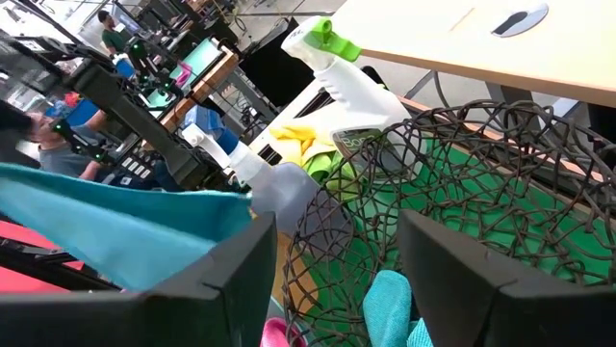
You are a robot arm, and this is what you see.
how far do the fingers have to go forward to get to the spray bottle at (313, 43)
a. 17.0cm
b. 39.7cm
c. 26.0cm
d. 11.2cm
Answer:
c. 26.0cm
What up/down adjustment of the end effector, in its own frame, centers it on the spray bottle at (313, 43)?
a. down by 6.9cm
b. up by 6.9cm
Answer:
b. up by 6.9cm
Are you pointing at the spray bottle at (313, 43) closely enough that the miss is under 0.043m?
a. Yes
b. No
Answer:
b. No
